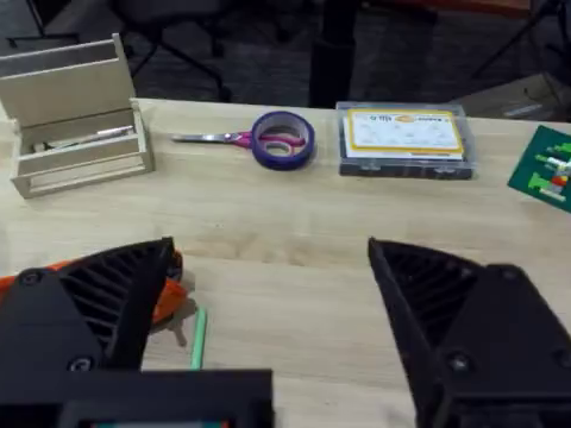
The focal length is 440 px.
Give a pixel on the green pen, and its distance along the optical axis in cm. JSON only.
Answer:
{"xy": [198, 337], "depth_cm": 47.8}

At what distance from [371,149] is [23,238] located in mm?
491

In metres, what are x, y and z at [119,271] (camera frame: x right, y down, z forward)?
(-0.059, 0.021, 0.154)

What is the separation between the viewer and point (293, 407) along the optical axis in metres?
0.439

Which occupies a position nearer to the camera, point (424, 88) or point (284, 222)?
point (284, 222)

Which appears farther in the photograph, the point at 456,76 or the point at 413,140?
the point at 456,76

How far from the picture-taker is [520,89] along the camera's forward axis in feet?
6.749

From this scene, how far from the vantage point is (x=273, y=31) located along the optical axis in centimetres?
267.3

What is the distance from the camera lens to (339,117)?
26.43 inches

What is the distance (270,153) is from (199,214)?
151 millimetres

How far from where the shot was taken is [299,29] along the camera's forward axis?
269.5cm

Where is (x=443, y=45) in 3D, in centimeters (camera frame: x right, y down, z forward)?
(90.5, -97.2, 253.1)

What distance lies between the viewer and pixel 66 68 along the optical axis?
0.602 meters

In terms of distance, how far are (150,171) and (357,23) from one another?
7.900 ft

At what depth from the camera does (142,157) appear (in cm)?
61.9

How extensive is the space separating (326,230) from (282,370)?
194mm

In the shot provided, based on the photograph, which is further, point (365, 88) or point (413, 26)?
point (413, 26)

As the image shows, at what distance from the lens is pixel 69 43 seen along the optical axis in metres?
2.427
